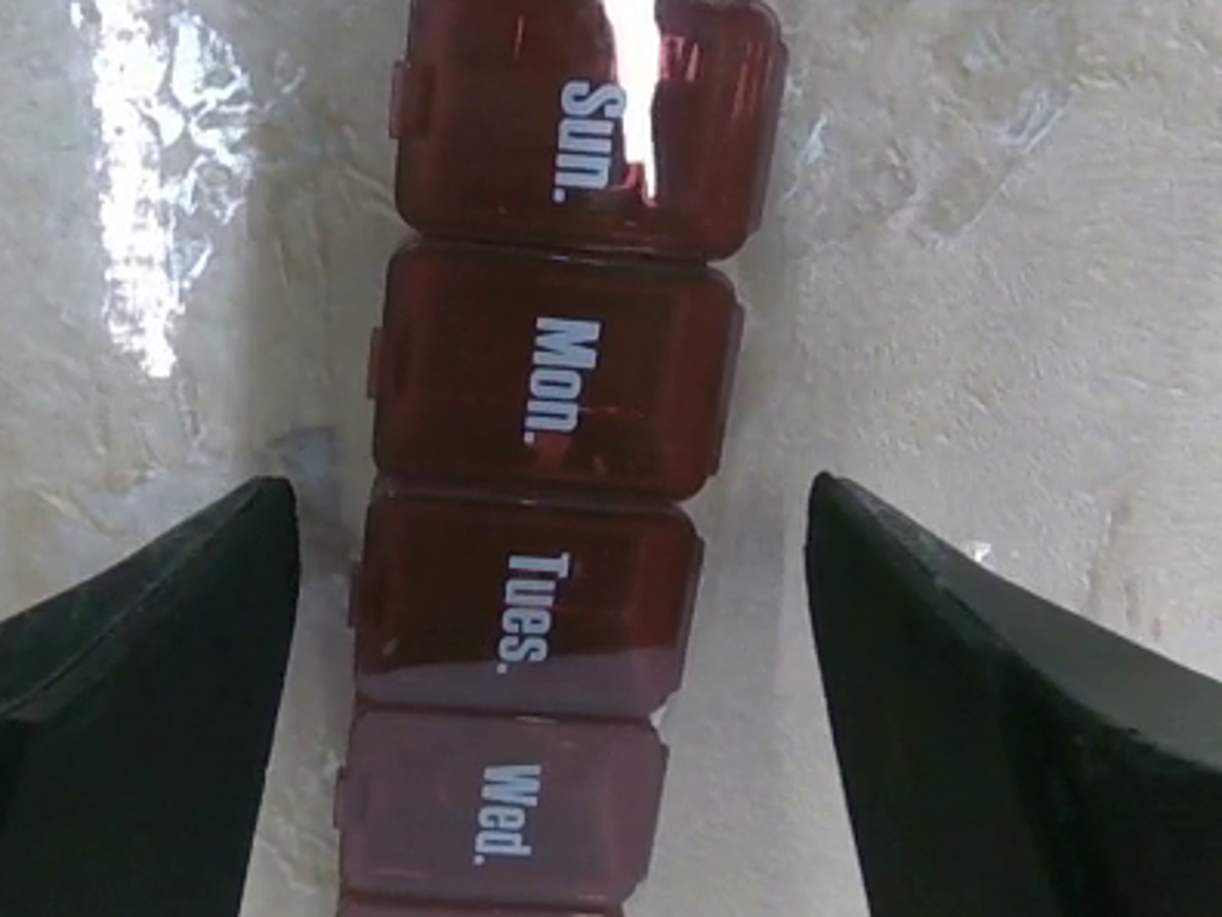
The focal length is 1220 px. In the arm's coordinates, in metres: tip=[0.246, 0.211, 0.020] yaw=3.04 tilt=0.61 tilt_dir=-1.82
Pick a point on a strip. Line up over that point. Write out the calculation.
Strip: at (553, 375)
Spot straight below the gripper: (549, 504)
Offset right in the image ≈ -0.001 m
Offset up in the image ≈ 0.020 m
Image right, in the arm's axes = (cos(yaw), sin(yaw)) = (cos(3.04), sin(3.04)) = (-0.995, 0.101)
Image up, in the arm's axes = (-sin(yaw), cos(yaw)) = (-0.101, -0.995)
Move = offset right × image right + offset up × image up = -0.001 × (-0.995, 0.101) + 0.020 × (-0.101, -0.995) = (-0.001, -0.020) m
Goal = tip + move = (0.246, 0.211) + (-0.001, -0.020) = (0.245, 0.191) m
Length of the move = √((-0.001)² + (-0.020)²) = 0.02002 m
Lined up before the move (within 0.02 m)? 0.02002 ≥ 0.02, so no
